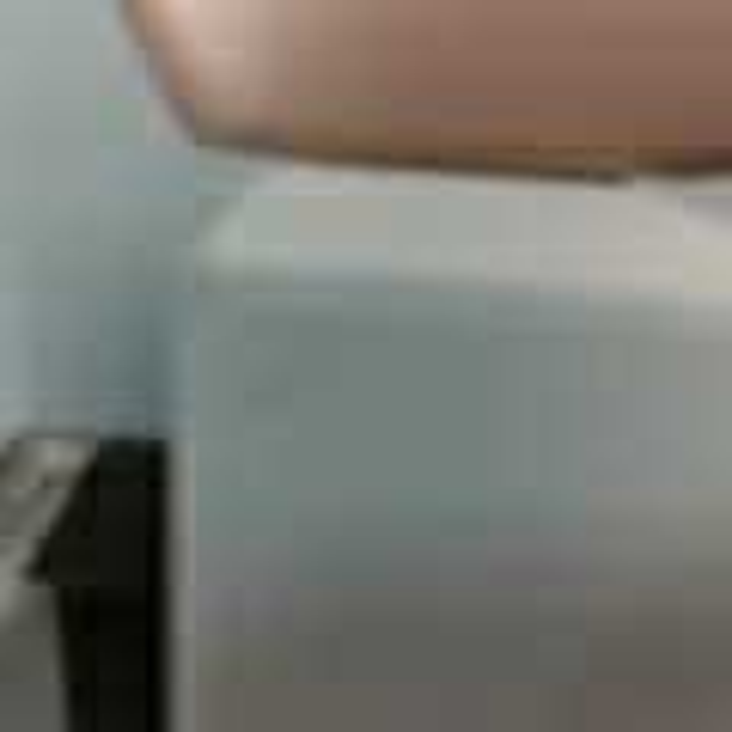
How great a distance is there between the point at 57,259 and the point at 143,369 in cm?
2.7

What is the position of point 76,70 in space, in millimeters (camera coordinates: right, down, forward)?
(-60, -61, 176)

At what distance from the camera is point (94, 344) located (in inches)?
7.53

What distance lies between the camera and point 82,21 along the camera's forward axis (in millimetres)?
173

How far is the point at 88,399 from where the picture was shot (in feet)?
0.64

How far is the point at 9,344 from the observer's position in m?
0.19

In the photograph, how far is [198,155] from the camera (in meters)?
0.18

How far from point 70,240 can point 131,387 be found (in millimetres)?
32

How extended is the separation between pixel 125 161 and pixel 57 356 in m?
0.04

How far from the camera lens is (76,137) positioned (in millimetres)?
179

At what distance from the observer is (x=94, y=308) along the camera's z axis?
0.621 ft

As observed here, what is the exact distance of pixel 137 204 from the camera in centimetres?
18.4

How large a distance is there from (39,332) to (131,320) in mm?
18

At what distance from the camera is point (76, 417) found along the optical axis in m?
0.20

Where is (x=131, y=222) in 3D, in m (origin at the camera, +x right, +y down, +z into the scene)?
(-0.053, -0.034, 0.185)

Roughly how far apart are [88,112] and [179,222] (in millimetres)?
26

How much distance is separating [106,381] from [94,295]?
0.71 inches

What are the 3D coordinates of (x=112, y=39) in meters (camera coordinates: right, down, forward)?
(-0.052, -0.066, 0.174)
